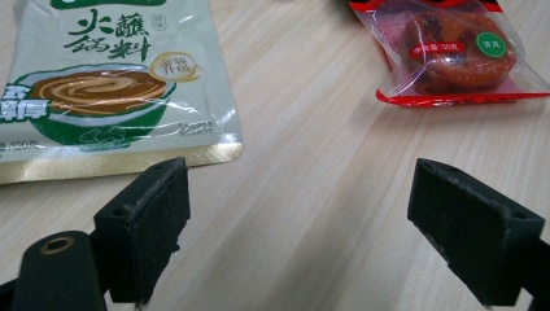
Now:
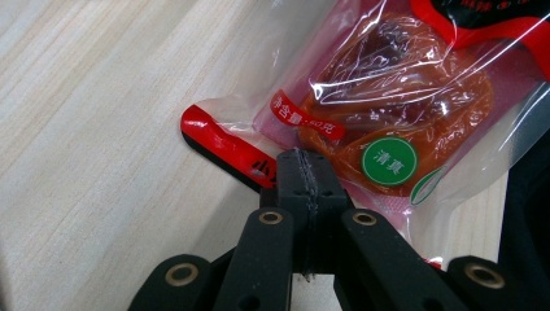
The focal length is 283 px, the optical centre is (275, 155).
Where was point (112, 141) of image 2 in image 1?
[294, 70]
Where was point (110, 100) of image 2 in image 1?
[293, 50]
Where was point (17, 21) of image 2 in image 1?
[245, 13]
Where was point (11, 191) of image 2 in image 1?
[242, 87]
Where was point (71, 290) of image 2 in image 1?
[273, 137]
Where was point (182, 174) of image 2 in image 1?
[335, 89]
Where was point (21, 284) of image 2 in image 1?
[248, 129]
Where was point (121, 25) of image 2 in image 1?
[297, 15]
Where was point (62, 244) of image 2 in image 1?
[268, 114]
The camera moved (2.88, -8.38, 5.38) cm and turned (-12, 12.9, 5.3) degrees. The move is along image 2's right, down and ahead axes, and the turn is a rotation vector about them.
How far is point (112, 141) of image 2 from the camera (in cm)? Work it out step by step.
In image 1: (294, 70)
Lens distortion: small
Without the rotation = (294, 70) rotated by (12, -12.9, -5.3) degrees = (217, 0)
Disparity in y = 0 - 141 = -141 px
Pixels from centre = 0 - 155 = -155 px
Depth = (focal length * move down - pixels from centre * move ahead) / disparity = (283 * (-8.38) - (-155) * 5.38) / (-141) = (-2371.54 - (-833.9)) / (-141) = -1537.64 / (-141) = 10.9 cm
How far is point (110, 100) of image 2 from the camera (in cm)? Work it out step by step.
In image 1: (293, 50)
Lens distortion: small
Without the rotation = (293, 50) rotated by (12, -12.9, -5.3) degrees = (213, -25)
Disparity in y = -25 - 100 = -125 px
Pixels from centre = -25 - 155 = -180 px
Depth = (focal length * move down - pixels from centre * move ahead) / disparity = (283 * (-8.38) - (-180) * 5.38) / (-125) = (-2371.54 - (-968.4)) / (-125) = -1403.14 / (-125) = 11.2 cm
